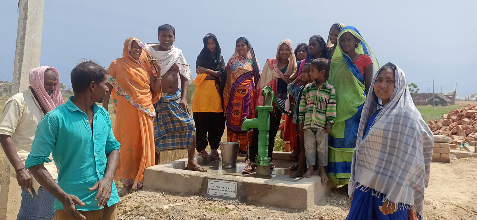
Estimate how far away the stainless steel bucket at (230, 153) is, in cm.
422.7
